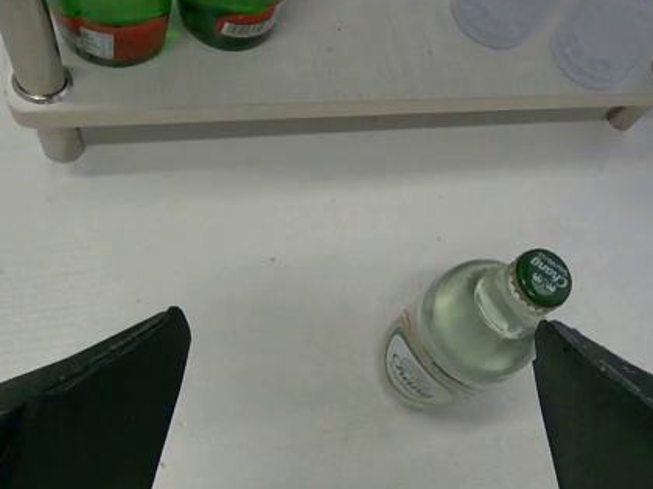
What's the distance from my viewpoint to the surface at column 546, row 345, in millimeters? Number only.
137
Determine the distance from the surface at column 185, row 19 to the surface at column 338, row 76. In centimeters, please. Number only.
10.0
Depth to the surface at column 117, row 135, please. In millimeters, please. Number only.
426
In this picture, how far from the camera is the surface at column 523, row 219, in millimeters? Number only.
469
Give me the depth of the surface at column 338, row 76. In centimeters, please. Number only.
40.6
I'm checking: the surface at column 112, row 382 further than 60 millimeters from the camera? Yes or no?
yes
